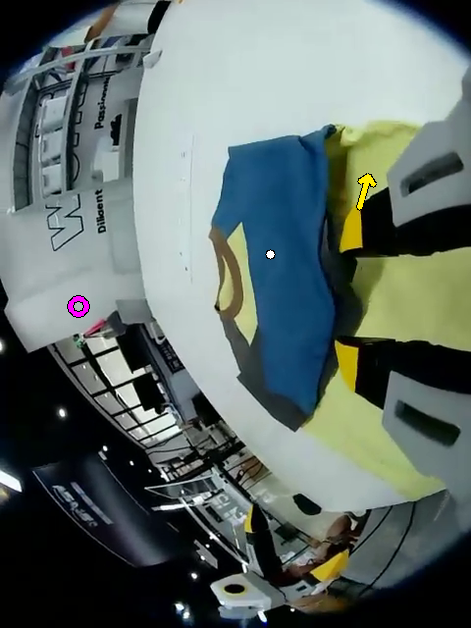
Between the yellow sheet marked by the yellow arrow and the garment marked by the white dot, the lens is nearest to the yellow sheet.
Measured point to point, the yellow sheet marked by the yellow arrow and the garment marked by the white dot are 124 millimetres apart.
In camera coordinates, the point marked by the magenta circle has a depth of 1950 millimetres.
